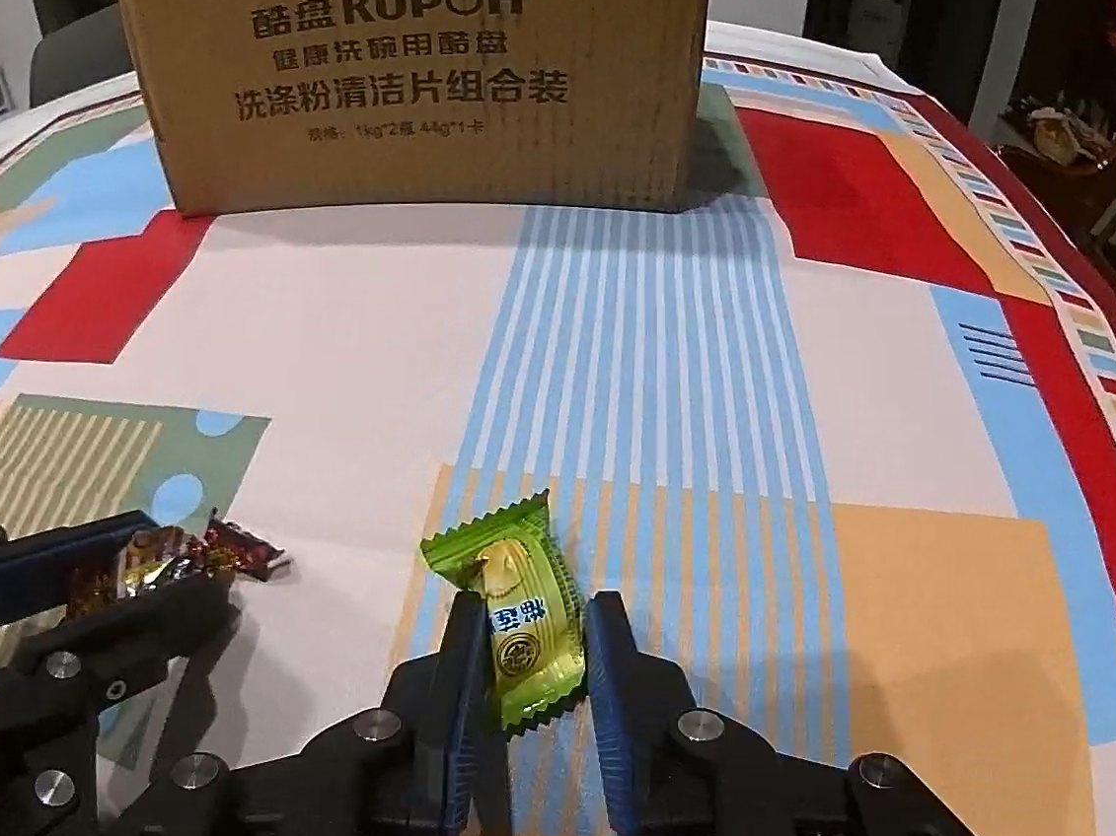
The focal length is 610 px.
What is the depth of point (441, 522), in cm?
14.7
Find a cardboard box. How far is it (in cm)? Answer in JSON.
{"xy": [458, 19], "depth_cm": 17.0}
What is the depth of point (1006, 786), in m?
0.095
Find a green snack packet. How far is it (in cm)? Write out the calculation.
Location: (507, 557)
Edge pixels: (482, 517), (557, 701)
Size in the image = sqrt((557 - 482)^2 + (701 - 517)^2) = 199 px
Actual size ≈ 4.1 cm
Depth = focal length * actual size / size in the image = 610 * 4.1 / 199 = 12.6 cm
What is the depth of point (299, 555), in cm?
14.1
